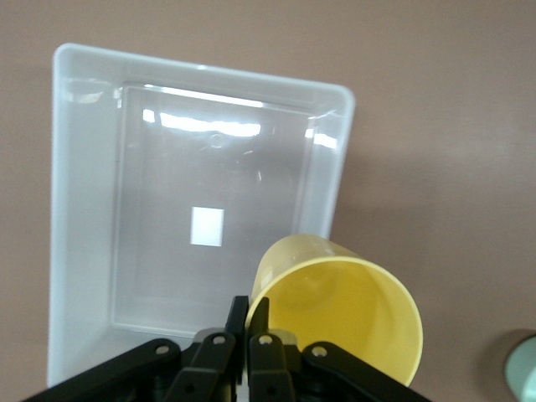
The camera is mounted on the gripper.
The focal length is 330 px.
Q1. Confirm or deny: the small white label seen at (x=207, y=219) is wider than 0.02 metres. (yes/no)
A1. yes

